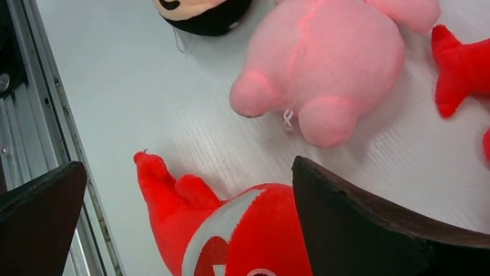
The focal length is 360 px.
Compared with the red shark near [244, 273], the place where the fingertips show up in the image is higher.
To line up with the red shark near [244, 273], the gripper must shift right.
